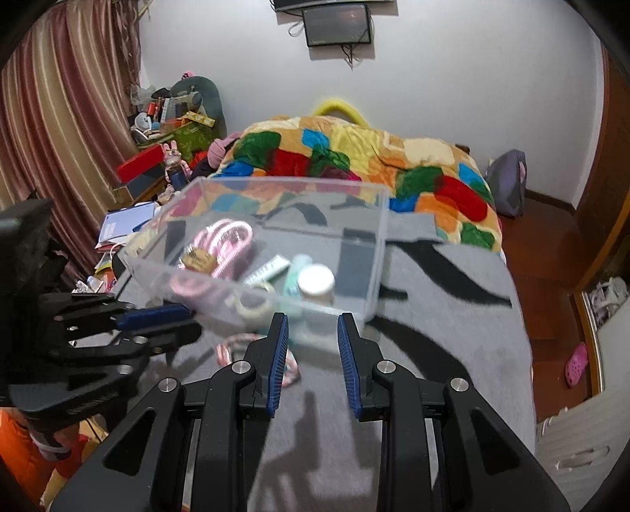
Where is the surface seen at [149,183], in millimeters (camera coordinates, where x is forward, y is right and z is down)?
(1033, -845, -411)

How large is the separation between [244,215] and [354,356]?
0.913 feet

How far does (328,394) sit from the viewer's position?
0.554 feet

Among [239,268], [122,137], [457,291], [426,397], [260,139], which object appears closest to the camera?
[426,397]

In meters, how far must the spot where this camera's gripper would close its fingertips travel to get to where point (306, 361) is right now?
0.08

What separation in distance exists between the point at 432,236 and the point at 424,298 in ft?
0.42

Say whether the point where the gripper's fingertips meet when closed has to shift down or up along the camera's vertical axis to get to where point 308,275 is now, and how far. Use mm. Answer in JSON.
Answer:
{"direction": "up", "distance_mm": 25}

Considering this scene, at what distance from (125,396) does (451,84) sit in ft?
5.93

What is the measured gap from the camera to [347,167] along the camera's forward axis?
0.74 metres

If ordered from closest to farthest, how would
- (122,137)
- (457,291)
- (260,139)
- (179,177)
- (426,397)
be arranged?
(426,397), (457,291), (260,139), (179,177), (122,137)

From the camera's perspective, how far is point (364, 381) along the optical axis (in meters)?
0.07

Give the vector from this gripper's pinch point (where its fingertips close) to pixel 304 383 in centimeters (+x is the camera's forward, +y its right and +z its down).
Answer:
(4.9, -0.5, 6.1)

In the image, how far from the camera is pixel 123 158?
1297mm

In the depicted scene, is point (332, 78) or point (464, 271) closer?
point (464, 271)

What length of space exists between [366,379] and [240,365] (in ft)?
0.14

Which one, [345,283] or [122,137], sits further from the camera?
[122,137]

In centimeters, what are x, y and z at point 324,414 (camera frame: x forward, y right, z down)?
(15.8, 1.1, 11.6)

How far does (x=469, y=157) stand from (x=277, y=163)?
0.72 metres

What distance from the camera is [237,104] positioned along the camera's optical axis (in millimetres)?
1504

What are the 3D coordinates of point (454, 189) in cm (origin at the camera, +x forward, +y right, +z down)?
(53.4, 37.9, -18.8)

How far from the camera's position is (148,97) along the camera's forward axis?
4.319 feet

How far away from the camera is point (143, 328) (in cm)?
12.8

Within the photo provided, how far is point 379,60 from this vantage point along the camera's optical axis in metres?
1.07

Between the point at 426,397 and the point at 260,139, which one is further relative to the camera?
the point at 260,139

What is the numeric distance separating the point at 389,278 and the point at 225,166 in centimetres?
71.4

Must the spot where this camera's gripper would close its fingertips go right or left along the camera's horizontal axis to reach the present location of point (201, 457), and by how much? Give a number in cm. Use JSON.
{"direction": "left", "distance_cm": 2.8}

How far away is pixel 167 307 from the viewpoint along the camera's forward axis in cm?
15.9
